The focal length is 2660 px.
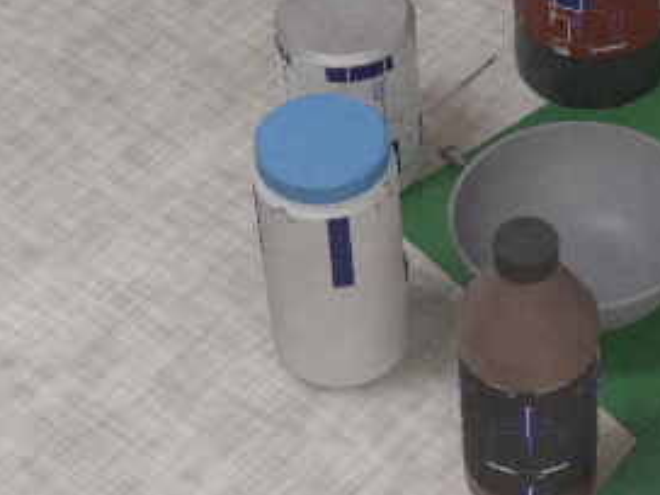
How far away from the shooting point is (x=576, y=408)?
1.249m

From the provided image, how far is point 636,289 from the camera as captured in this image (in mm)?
1392

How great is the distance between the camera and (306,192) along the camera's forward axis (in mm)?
1265

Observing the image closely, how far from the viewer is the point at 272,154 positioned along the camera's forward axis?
1.276 m

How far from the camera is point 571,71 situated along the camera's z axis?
58.10 inches

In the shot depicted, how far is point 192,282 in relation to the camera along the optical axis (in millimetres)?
1426

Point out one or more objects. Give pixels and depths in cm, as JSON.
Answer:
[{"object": "bottle", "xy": [530, 377], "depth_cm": 122.1}]
